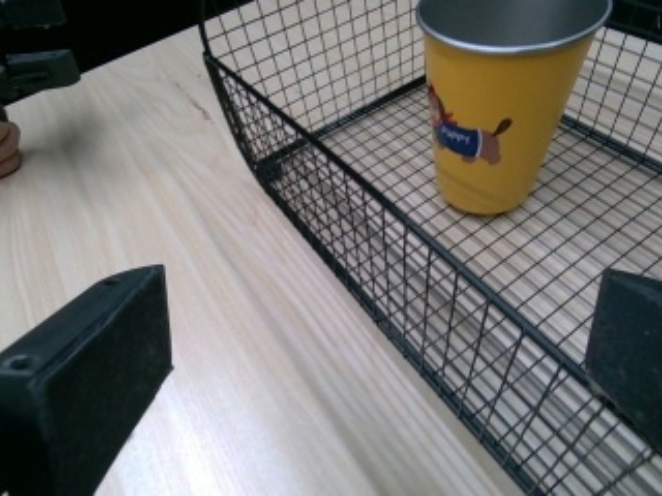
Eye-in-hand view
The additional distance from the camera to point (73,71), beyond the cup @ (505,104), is 12.3 centimetres.
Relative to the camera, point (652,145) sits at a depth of 29.7 centimetres.
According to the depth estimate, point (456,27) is 25.2 centimetres from the camera.
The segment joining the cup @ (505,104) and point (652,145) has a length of 16.2 centimetres.
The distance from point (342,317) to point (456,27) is 17.6 centimetres.
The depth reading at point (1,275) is 31.9 centimetres.
